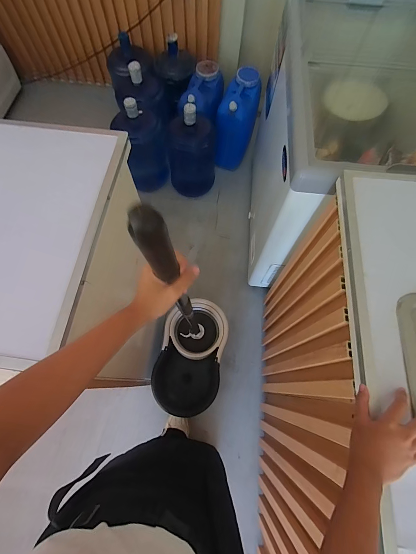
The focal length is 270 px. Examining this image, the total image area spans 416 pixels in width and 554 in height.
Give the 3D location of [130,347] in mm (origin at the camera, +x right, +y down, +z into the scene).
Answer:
(-314, 286, 1090)

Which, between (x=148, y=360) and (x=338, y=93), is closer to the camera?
(x=148, y=360)

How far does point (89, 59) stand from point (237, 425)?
2.344 metres

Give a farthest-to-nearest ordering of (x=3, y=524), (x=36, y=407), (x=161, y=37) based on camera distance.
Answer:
(x=161, y=37), (x=3, y=524), (x=36, y=407)

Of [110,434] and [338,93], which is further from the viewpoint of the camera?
[338,93]

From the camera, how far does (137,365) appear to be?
108.1 centimetres

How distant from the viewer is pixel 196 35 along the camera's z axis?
5.054 feet

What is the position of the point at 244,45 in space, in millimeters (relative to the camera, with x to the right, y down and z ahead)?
(214, -1370, 1596)

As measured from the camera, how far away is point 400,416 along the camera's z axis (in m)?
0.384

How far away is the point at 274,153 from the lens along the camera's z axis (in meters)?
1.051

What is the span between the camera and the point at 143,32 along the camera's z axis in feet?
5.220

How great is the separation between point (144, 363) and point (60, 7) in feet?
6.761

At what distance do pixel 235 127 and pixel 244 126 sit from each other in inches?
2.98

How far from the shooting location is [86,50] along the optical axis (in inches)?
68.17

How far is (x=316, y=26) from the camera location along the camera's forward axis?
164.9 cm

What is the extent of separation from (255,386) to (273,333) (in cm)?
33.6

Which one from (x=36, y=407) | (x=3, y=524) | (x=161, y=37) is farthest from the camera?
(x=161, y=37)

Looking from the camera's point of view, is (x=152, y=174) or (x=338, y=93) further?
(x=338, y=93)

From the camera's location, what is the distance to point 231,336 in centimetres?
131.9

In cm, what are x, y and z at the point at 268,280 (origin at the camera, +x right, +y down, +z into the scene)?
(28.4, 1.6, 125.8)

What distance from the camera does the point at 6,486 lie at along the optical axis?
104.4 centimetres

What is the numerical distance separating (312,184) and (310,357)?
42.8 centimetres

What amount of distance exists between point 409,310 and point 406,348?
6.5 cm
